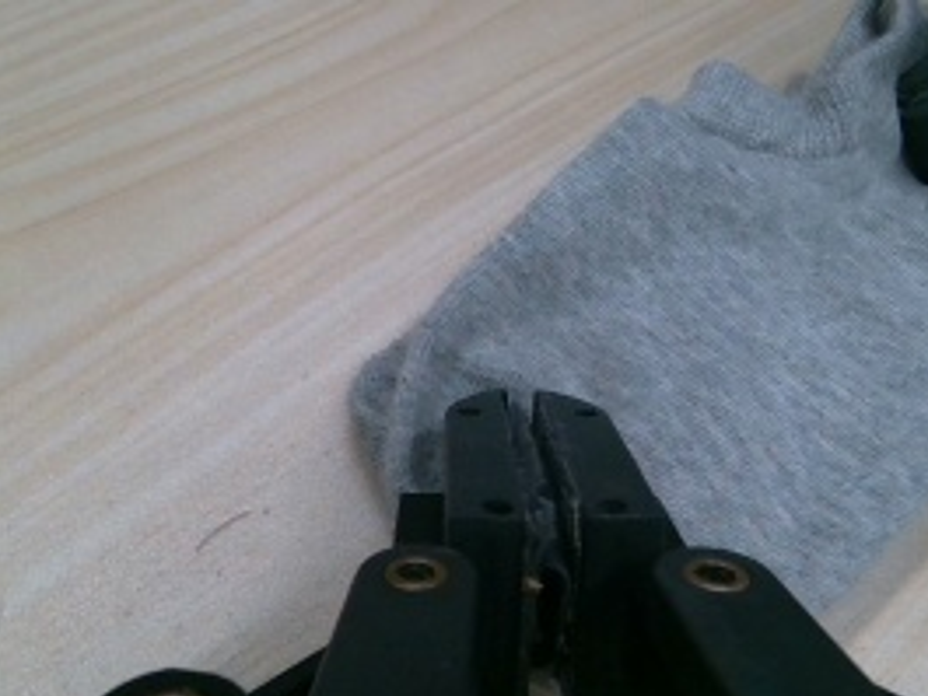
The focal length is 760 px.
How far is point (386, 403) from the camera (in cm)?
11.3
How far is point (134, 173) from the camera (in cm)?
14.9
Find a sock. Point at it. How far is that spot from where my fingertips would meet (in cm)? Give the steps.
Where the fingertips would meet: pixel (520, 470), depth ≈ 11.4 cm
Sock: pixel (782, 316), depth ≈ 12.8 cm
Forward = object depth - fingertip depth = 12.8 - 11.4 = 1.4 cm
Right of the fingertips ≈ 4.5 cm
Down from the fingertips ≈ -2.5 cm
Straight-line distance = √(forward² + right² + down²) = √(1.4² + 4.5² + (-2.5)²) = 5.3 cm
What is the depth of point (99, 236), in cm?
14.0
